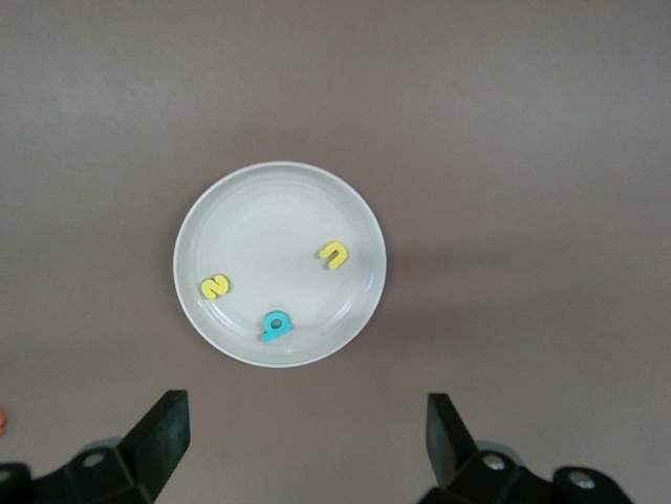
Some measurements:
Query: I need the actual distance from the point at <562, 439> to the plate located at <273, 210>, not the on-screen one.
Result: Roughly 46 cm.
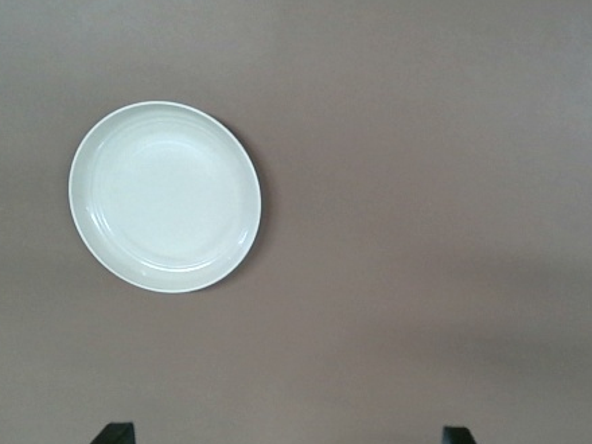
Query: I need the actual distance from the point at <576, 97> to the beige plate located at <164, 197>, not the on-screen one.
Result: Roughly 43 cm.
